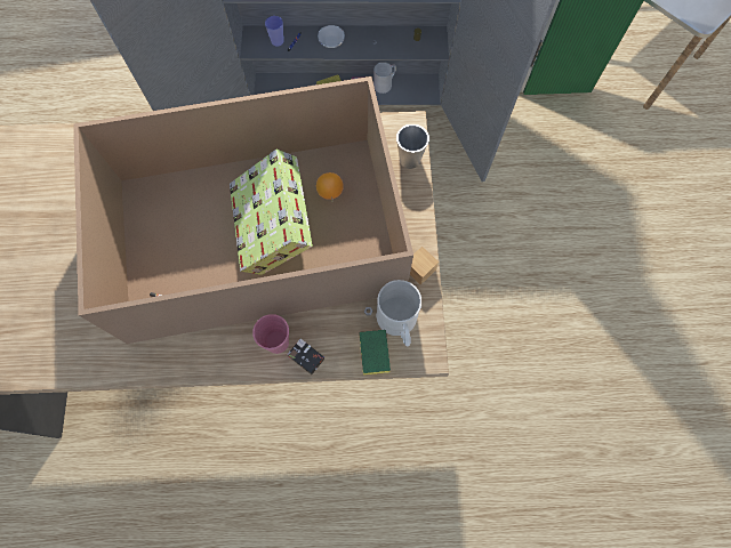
Query: Under 0.8m from the camera, the cup at (272, 333)?
Result: no
Query: Tell me how far into the scene the box at (306, 356) sits, measured from the camera. Use meters. A rough figure will do.
Result: 1.2m
Query: What distance is the block at (423, 265) from the camera at (meters)? A rough figure will do.
Result: 1.2m
Query: The spot at (187, 99) is how far from the camera (meters)? A rough figure will do.
Result: 2.1m
